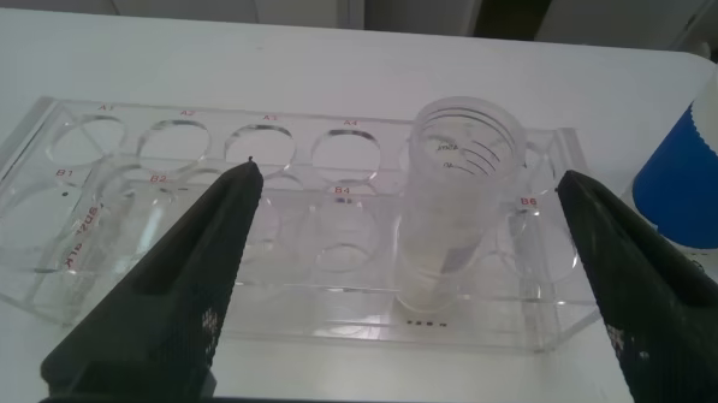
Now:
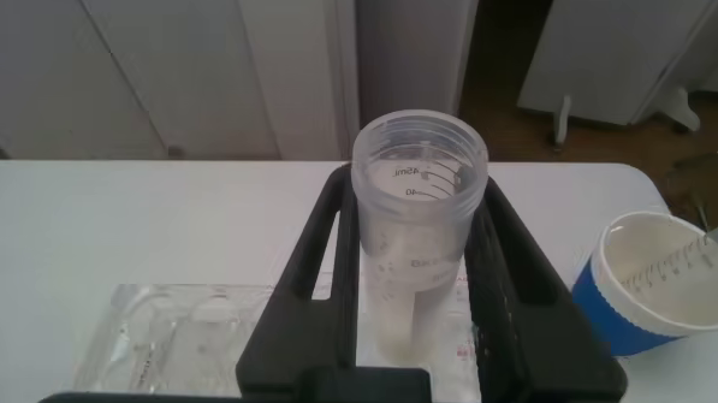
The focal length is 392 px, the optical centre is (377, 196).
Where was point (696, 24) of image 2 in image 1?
out of view
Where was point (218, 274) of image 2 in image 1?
[188, 141]
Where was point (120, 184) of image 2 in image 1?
[69, 38]
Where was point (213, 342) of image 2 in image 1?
[175, 203]
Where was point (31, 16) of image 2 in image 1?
out of view
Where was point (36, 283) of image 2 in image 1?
out of view
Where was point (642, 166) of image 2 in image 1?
hidden
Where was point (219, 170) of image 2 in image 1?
[195, 31]
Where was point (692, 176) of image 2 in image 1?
hidden
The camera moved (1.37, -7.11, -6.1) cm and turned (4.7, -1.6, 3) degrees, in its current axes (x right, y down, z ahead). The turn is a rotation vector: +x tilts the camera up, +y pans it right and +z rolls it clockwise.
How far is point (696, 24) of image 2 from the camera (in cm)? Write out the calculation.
In image 1: out of view, so can't triangulate
Estimated depth ~ 108.9 cm
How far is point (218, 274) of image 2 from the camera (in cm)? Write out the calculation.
In image 1: (188, 141)
Lens distortion: small
With the camera's turn undone = (188, 141) rotated by (-4.7, 1.6, -3) degrees = (201, 183)
Shift in y = 183 - 274 = -91 px
Pixels from centre = 183 - 196 = -13 px
Depth = (focal length * move down - pixels from centre * move ahead) / shift = (392 * (-7.11) - (-13) * (-6.1)) / (-91) = (-2787.12 - 79.3) / (-91) = -2866.42 / (-91) = 31.5 cm
